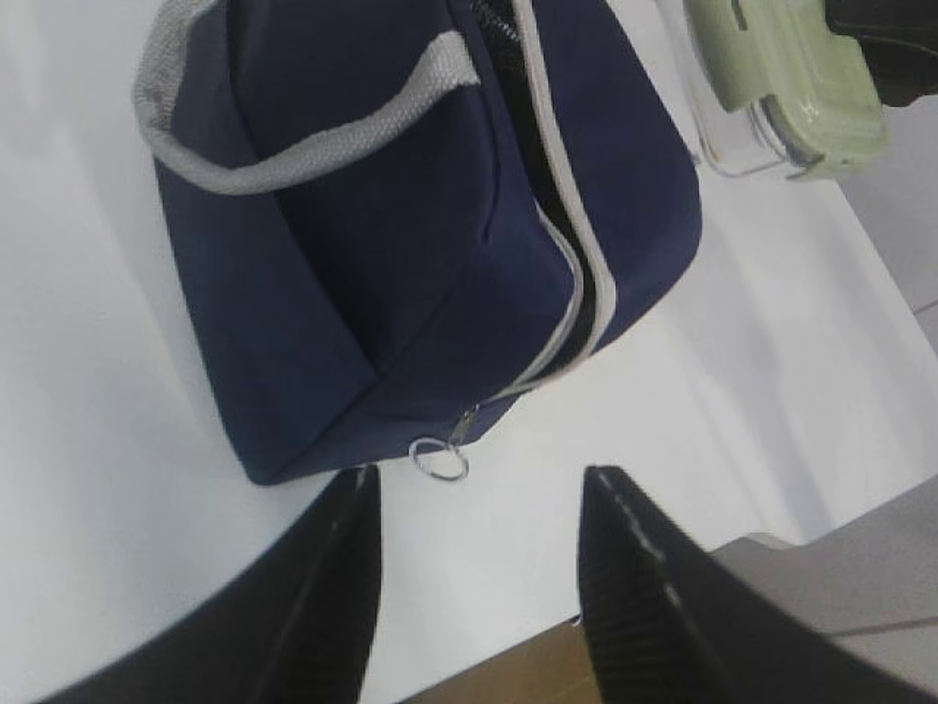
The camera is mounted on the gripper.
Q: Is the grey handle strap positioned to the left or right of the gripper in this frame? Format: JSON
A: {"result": "left"}
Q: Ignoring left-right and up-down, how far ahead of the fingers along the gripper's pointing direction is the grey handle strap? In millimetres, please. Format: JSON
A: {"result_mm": 258}
